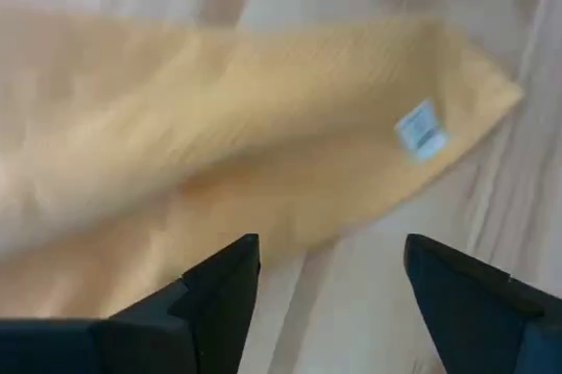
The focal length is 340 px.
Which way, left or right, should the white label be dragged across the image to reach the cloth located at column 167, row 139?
left
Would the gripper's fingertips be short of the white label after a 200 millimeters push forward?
no
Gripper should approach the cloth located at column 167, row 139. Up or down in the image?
up
